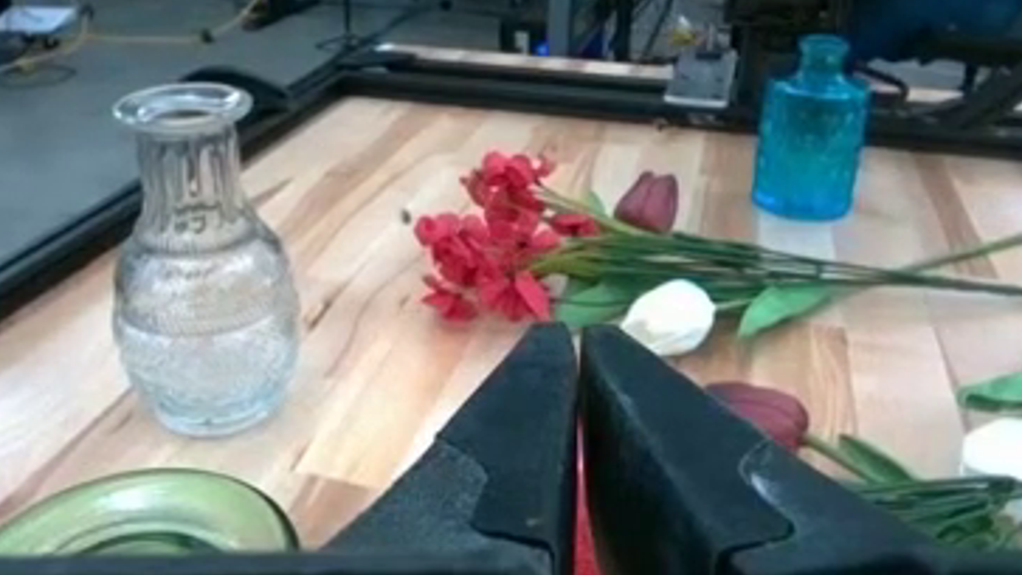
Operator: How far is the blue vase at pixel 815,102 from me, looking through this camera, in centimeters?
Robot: The camera is 54.7 centimeters from the blue vase at pixel 815,102.
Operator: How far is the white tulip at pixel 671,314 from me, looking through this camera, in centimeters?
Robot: The camera is 41.5 centimeters from the white tulip at pixel 671,314.
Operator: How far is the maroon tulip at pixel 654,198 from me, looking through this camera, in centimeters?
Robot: The camera is 51.8 centimeters from the maroon tulip at pixel 654,198.
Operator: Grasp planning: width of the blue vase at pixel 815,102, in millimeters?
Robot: Probably around 60 millimeters.
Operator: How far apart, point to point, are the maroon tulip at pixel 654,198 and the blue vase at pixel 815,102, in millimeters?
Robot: It comes to 121 millimeters.
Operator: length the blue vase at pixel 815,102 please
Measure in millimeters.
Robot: I make the blue vase at pixel 815,102 about 114 millimeters.
